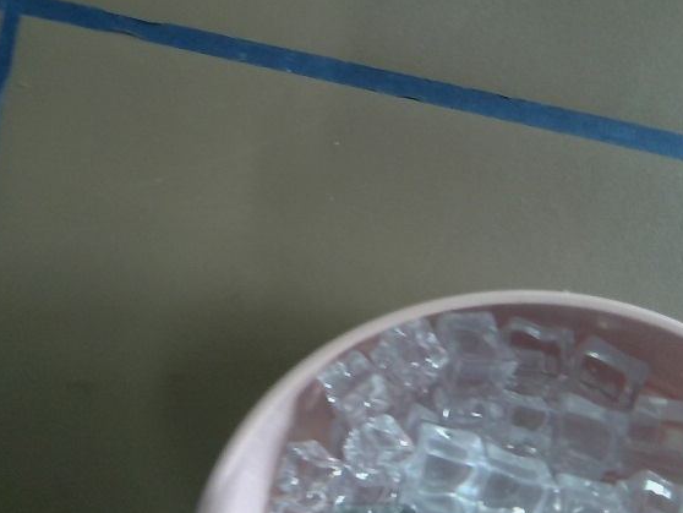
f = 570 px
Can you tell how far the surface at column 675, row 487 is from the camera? It's about 19.8 cm away.
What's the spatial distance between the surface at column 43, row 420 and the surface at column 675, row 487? The distance is about 27.6 cm.
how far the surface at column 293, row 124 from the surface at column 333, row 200 That's roughly 3.9 cm.
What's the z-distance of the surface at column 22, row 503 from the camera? It's about 28.4 cm away.
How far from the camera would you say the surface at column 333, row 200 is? 25.6 cm.
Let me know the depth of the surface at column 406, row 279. Estimated at 25.6 cm.
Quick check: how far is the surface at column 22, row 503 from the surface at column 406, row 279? roughly 22.5 cm
